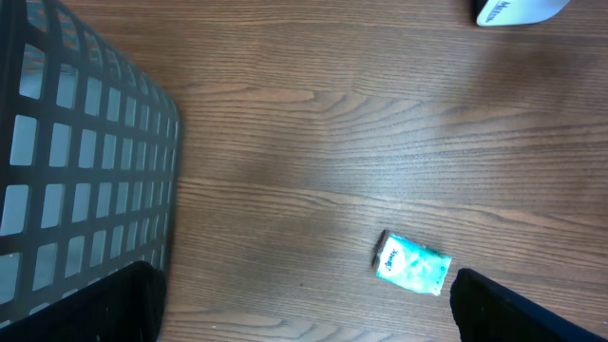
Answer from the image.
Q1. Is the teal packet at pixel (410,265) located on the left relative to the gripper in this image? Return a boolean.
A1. False

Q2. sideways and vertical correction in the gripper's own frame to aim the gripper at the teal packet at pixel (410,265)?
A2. 0.12 metres to the right, 0.17 metres down

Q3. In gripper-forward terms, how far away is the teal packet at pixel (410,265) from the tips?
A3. Approximately 0.19 metres

